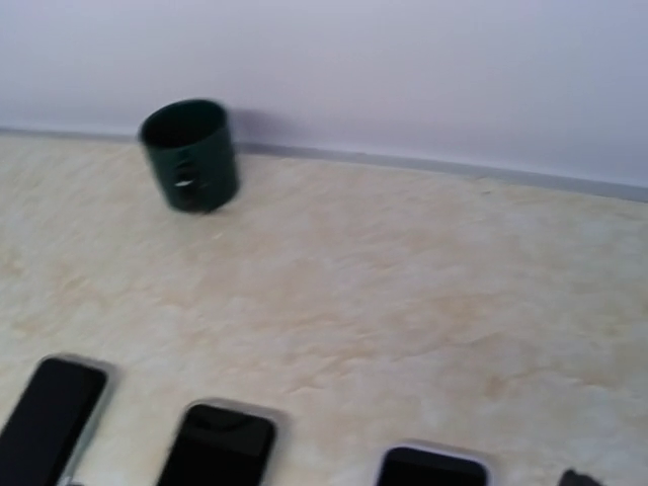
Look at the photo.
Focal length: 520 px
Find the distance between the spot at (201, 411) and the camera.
approx. 14.0 in
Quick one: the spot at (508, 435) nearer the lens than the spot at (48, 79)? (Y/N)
Y
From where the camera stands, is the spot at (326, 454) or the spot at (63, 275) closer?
the spot at (326, 454)
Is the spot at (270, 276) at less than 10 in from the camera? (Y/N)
N
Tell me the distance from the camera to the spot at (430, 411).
approx. 13.9 in
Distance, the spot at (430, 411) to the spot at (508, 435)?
approx. 2.2 in
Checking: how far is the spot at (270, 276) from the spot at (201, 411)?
approx. 5.5 in
